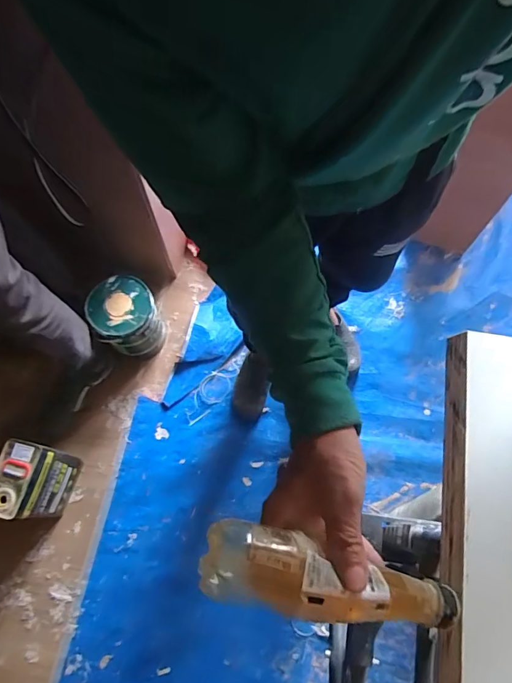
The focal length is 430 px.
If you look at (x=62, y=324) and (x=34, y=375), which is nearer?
(x=62, y=324)

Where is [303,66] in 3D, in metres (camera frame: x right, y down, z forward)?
(0.028, -0.160, 0.267)

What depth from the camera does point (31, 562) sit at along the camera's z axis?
117.9 cm

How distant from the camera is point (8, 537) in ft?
4.206

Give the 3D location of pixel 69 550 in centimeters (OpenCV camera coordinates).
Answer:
(-52.9, 59.5, 119.4)

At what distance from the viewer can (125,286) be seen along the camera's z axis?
1215mm

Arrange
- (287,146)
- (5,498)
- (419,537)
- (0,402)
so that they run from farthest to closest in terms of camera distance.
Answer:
(0,402) > (5,498) > (419,537) > (287,146)

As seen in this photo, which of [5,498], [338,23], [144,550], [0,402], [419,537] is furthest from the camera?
[0,402]

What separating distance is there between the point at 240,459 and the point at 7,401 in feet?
2.378

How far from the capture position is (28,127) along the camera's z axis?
1.065m

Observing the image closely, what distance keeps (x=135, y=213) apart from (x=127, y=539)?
0.977 metres

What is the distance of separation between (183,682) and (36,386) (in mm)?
923

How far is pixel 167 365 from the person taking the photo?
1385mm

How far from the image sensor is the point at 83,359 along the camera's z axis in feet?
3.806

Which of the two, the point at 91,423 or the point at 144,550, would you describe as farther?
the point at 91,423

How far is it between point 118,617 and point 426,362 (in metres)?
1.158

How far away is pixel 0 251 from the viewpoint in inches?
30.22

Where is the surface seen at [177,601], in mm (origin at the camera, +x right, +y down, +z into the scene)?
(-208, 690, 1101)

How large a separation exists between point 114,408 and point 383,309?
3.032 feet

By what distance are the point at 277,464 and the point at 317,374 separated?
0.954m

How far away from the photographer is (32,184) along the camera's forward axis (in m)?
1.084

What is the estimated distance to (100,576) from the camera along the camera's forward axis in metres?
1.149

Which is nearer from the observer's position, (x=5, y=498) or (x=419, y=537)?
(x=419, y=537)
